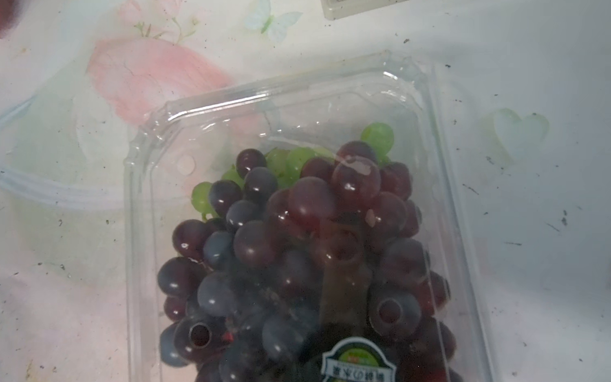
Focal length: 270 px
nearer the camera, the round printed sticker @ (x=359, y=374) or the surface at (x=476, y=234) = The round printed sticker @ (x=359, y=374).
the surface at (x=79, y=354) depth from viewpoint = 7 inches.
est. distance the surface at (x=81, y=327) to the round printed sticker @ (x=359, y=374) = 8 inches.
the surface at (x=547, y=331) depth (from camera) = 6 inches.
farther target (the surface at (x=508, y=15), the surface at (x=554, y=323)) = The surface at (x=508, y=15).
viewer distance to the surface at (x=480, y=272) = 7 inches.
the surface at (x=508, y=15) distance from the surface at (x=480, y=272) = 7 inches.
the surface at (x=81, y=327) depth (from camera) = 8 inches.
